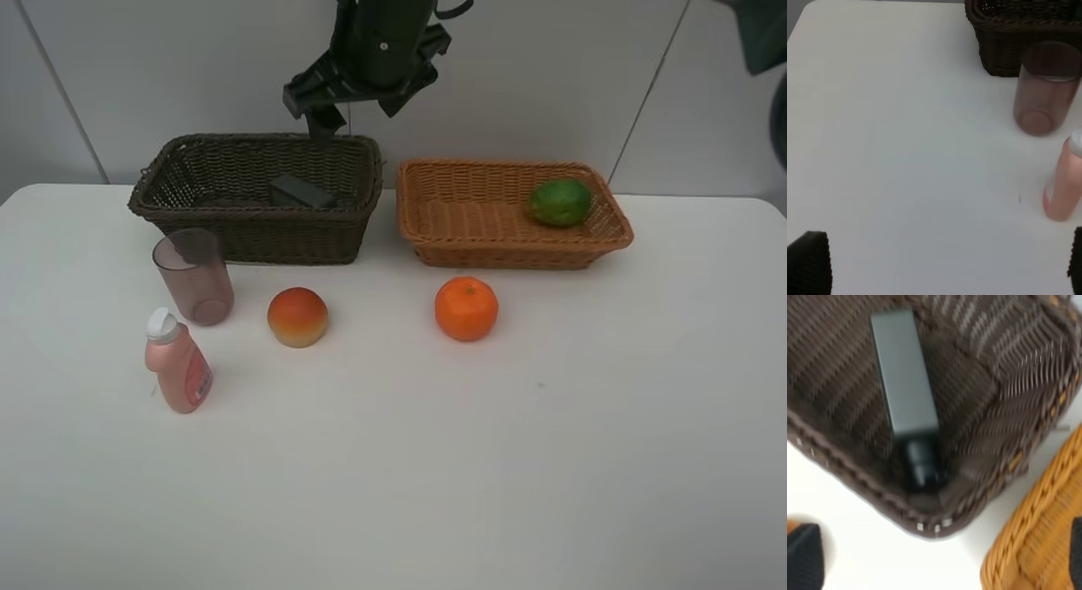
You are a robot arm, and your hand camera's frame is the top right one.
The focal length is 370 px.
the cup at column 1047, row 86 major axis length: 112 millimetres
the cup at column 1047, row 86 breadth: 62 millimetres
